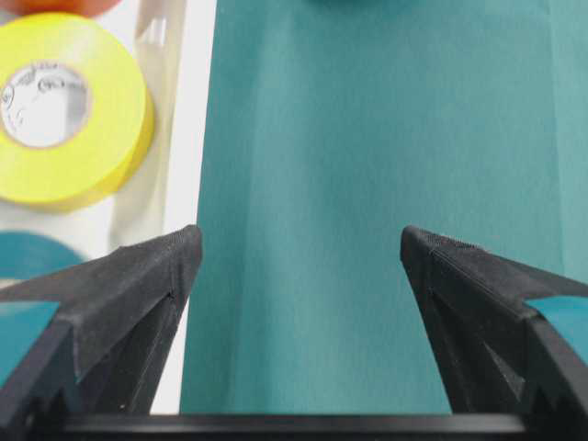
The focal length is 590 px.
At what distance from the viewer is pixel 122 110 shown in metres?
0.218

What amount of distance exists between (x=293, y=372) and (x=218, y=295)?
40 mm

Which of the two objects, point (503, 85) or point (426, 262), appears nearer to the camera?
point (426, 262)

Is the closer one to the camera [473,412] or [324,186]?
[473,412]

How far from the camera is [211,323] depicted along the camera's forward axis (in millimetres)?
219

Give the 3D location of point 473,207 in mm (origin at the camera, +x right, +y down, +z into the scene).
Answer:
(74, -4, 229)

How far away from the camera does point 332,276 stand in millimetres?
223

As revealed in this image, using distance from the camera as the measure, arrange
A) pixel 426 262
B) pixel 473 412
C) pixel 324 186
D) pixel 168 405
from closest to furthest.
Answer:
pixel 473 412, pixel 426 262, pixel 168 405, pixel 324 186

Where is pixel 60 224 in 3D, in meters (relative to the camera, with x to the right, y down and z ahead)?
(-0.088, 0.003, 0.227)

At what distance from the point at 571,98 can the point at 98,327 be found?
214 millimetres

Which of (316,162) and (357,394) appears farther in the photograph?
(316,162)

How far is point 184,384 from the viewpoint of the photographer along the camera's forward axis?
0.214 meters

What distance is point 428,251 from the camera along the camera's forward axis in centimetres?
14.2

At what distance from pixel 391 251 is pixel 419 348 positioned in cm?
3.8

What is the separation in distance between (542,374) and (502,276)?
30 millimetres

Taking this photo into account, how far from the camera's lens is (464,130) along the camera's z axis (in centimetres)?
23.6

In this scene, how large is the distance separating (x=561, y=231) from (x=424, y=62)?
3.44 inches

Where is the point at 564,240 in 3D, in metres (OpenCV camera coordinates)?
(0.108, 0.009, 0.225)

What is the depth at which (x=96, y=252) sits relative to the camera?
226 mm

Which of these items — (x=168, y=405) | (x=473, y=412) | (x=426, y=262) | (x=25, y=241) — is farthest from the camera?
(x=25, y=241)

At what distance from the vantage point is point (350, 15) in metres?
0.249

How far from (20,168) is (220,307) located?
89mm

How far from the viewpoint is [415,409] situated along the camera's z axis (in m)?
0.211
